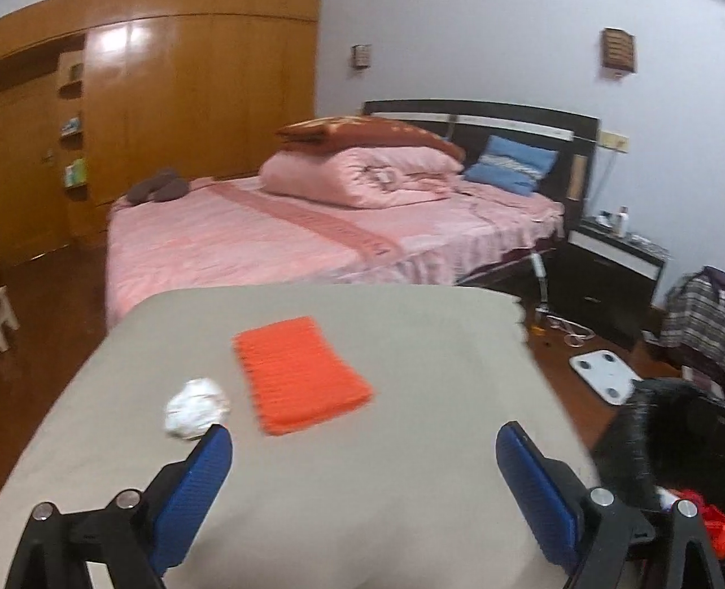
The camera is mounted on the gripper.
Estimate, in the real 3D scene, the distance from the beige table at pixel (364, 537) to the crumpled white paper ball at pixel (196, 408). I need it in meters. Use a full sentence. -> Going straight from the beige table at pixel (364, 537) to the crumpled white paper ball at pixel (196, 408) covers 0.165 meters.
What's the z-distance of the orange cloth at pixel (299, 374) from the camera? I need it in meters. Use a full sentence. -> Relative to the camera, the orange cloth at pixel (299, 374) sits at a depth of 0.322 meters.
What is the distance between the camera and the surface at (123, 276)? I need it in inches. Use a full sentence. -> In this image, the depth of the surface at (123, 276) is roughly 26.9 inches.
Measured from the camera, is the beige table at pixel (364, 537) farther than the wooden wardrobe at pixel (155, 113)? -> Nope
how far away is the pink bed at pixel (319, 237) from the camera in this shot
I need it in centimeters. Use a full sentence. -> In this image, the depth of the pink bed at pixel (319, 237) is roughly 93.4 centimeters.
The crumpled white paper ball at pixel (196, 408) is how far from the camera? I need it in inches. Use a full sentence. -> The range from the camera to the crumpled white paper ball at pixel (196, 408) is 9.7 inches.
